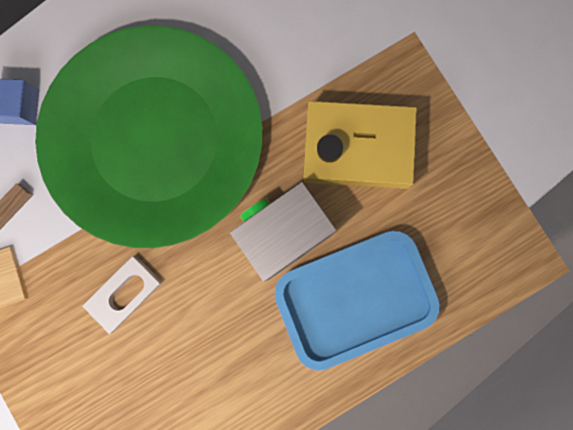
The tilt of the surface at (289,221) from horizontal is 0°.
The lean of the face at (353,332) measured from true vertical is 90°.
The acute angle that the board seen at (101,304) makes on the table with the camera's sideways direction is 45°.
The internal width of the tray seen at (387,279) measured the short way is 0.09 m.
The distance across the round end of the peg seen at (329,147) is 0.03 m.
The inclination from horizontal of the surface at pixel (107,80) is 19°.
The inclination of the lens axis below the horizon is 84°.
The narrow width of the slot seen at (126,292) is 0.02 m.
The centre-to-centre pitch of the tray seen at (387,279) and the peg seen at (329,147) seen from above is 0.16 m.
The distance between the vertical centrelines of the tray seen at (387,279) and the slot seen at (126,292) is 0.24 m.
